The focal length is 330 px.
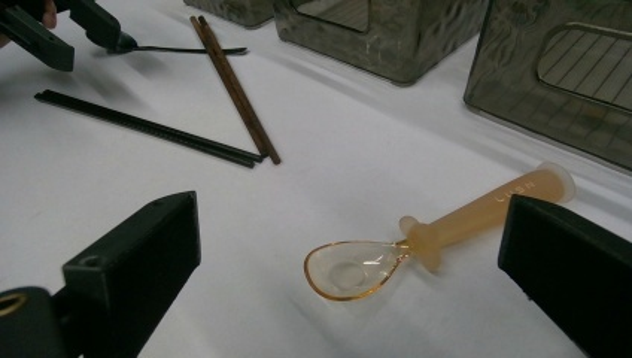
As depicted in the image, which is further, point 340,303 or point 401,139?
point 401,139

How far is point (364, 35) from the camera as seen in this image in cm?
22.7

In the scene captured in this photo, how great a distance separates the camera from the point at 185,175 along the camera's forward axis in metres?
0.203

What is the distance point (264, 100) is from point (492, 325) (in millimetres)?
198

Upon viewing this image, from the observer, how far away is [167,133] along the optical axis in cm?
23.0

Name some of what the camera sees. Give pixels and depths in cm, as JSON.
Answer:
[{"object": "amber plastic spoon", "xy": [418, 242], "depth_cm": 14.4}]

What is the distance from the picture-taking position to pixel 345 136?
8.12 inches

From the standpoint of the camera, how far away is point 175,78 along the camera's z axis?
0.286 meters

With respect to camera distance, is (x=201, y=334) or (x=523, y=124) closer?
(x=201, y=334)

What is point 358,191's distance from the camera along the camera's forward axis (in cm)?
17.6

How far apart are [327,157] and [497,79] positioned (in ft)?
0.348

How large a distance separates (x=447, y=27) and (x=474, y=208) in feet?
0.465

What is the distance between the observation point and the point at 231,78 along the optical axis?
0.269 meters

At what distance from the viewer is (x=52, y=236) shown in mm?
184

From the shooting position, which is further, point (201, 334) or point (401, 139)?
point (401, 139)

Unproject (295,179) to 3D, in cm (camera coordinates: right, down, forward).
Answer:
(-1.1, 0.0, 18.8)

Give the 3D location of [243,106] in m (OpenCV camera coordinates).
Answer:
(-0.053, -0.054, 0.241)

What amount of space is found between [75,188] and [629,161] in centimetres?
31.5
